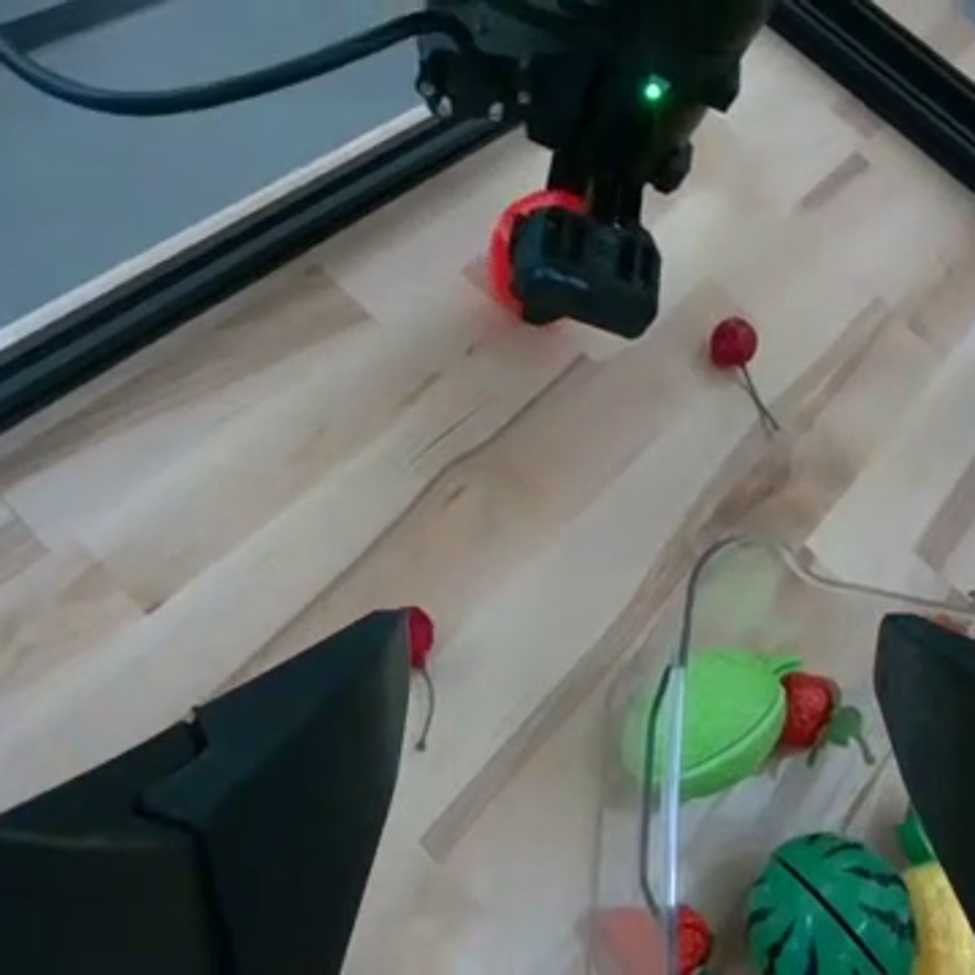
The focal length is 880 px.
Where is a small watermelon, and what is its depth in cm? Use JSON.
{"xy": [827, 905], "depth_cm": 29.4}
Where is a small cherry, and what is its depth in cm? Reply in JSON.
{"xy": [732, 348], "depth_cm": 45.4}
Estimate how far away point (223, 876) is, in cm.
6.0
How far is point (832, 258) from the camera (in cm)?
52.7
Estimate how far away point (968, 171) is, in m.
0.593
